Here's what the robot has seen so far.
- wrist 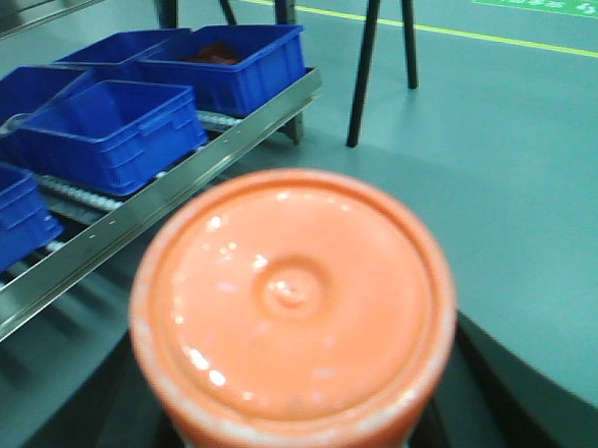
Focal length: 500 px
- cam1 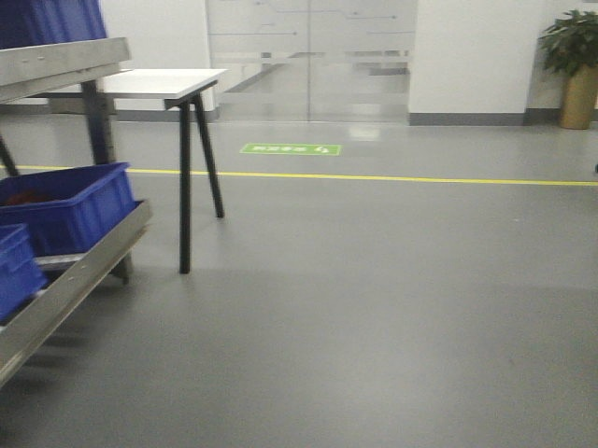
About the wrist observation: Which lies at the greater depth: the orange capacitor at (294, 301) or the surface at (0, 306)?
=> The surface at (0, 306)
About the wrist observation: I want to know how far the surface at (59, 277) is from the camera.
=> About 117.7 centimetres
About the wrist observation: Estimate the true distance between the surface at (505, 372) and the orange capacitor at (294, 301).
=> About 3.9 centimetres
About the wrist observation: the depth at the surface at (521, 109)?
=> About 204.6 centimetres
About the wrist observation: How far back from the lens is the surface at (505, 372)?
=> About 9.2 centimetres
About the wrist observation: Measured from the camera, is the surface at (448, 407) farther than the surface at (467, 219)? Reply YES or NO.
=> NO
